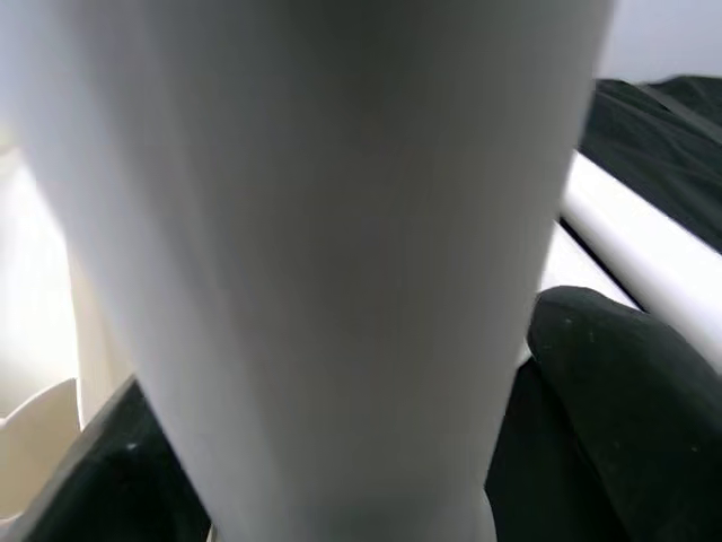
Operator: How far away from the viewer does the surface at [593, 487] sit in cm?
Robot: 7.3
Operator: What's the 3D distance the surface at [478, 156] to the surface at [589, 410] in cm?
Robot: 4.6
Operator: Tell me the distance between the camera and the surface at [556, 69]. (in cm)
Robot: 6.1
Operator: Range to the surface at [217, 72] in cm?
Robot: 4.2
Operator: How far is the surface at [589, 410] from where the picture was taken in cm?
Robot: 7.0
